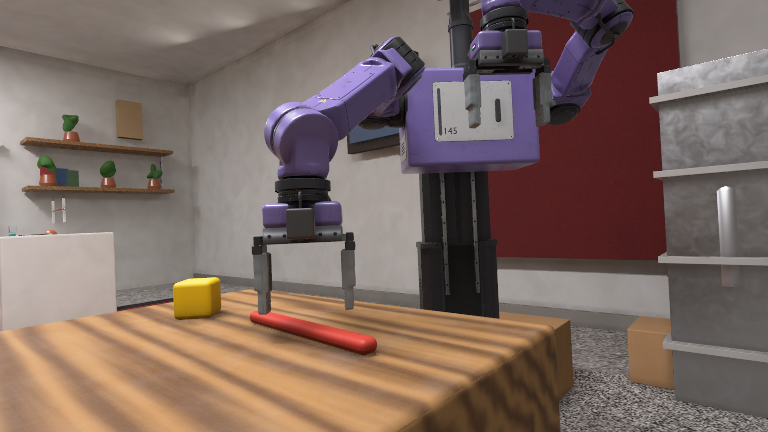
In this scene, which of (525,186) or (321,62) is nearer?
(525,186)

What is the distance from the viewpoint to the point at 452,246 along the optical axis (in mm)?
1224

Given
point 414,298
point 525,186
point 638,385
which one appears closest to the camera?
point 638,385

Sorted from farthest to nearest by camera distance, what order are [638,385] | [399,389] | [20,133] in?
[20,133] > [638,385] > [399,389]

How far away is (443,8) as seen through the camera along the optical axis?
13.656 ft

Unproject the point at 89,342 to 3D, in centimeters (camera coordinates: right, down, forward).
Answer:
(-39.1, 16.8, 55.9)

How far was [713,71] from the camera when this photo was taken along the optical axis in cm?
186.9

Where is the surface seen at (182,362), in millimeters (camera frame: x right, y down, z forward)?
(-218, 159, 456)

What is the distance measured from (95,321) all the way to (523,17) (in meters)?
0.823

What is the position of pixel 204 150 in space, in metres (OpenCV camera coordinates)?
(-3.145, -1.148, 7.383)

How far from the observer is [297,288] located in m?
5.675

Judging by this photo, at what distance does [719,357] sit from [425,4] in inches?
151.45

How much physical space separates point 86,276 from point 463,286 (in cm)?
353.8

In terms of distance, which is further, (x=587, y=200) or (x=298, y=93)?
(x=298, y=93)

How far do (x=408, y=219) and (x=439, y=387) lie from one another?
163.19 inches

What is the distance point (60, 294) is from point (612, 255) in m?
4.271

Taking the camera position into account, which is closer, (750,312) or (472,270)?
(472,270)

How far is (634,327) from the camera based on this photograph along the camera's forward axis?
2.240 metres

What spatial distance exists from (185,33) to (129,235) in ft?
11.065

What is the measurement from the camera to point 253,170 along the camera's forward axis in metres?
6.398

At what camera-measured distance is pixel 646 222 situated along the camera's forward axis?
293.9 centimetres

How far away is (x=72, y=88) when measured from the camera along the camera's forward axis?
6.378 m

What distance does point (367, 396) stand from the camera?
1.132 feet
